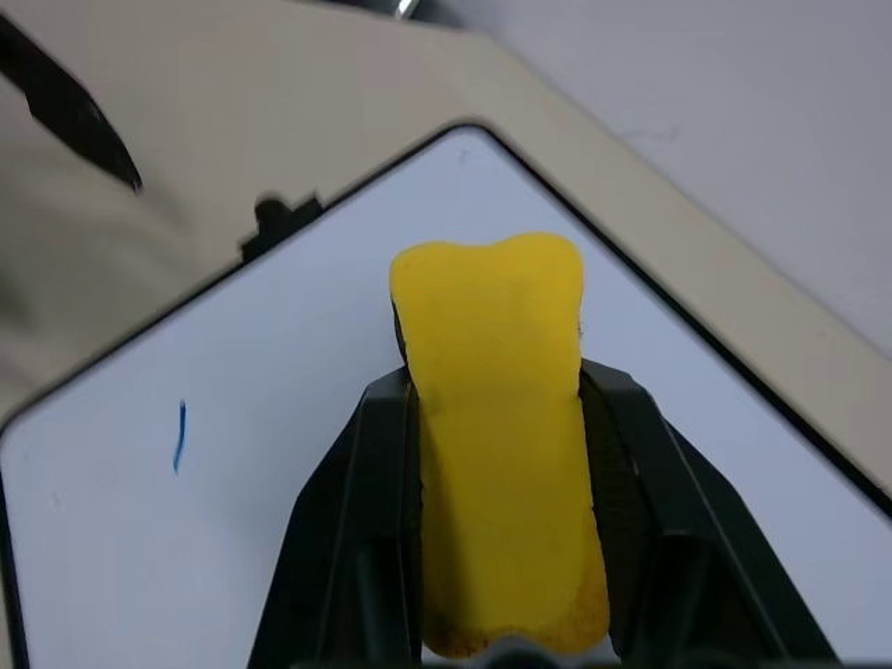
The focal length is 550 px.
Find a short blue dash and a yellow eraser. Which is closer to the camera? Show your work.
Short blue dash: pixel (181, 439), depth ≈ 15.9 cm
Yellow eraser: pixel (512, 563), depth ≈ 8.1 cm
Compare the depths: 8.1 < 15.9
Closer to the camera: yellow eraser
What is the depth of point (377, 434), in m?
0.076
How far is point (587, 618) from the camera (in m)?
0.079
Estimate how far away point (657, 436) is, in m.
0.073
